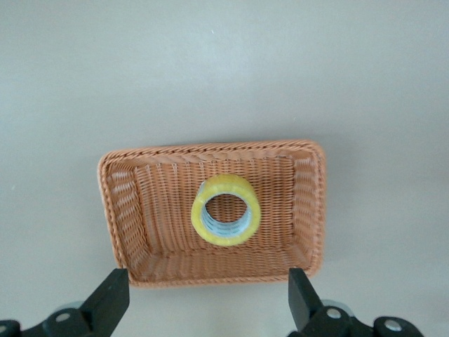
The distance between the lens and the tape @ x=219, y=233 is 44.7 centimetres.
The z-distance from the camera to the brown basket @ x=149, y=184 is 47.0 centimetres.
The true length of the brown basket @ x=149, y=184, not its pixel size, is 34.0 centimetres.
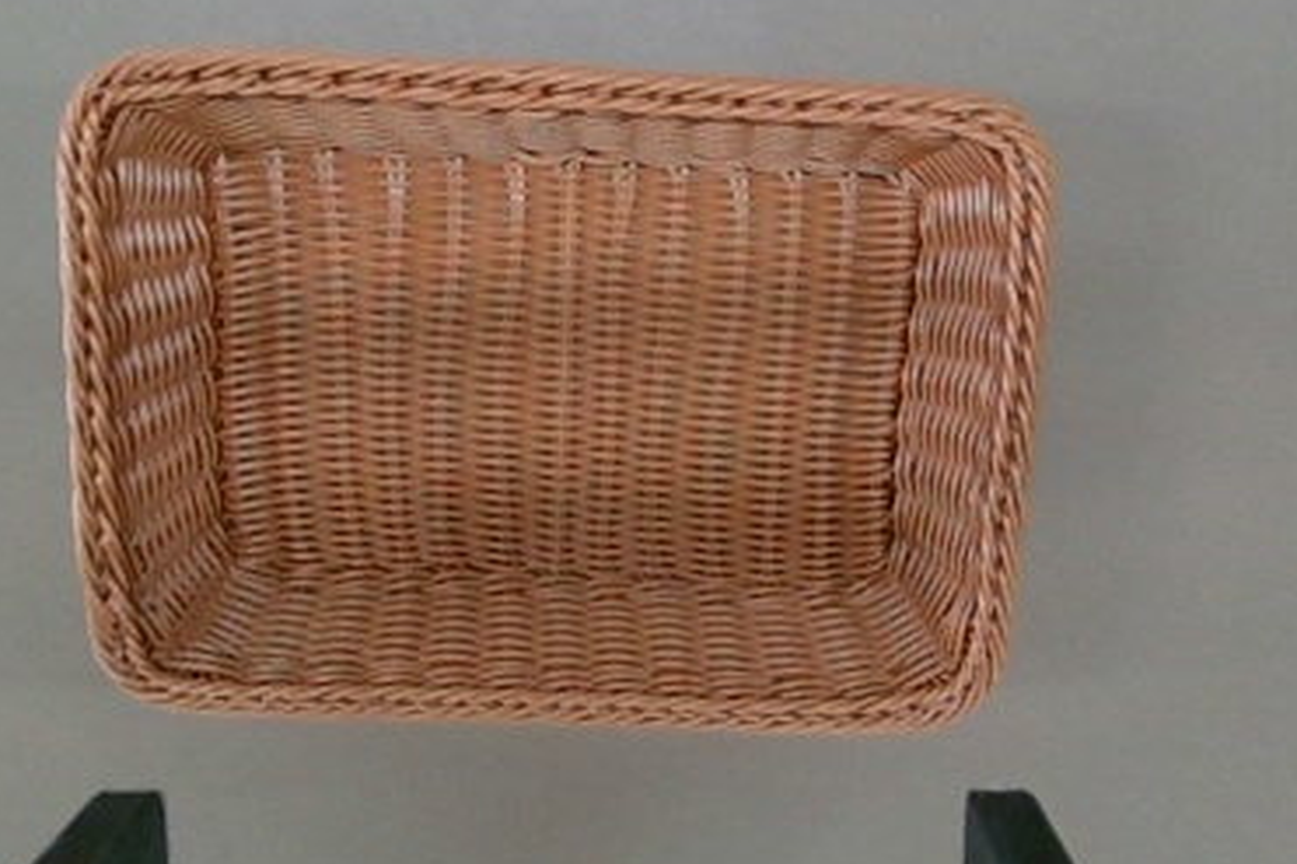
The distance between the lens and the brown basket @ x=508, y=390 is 53.9 centimetres.
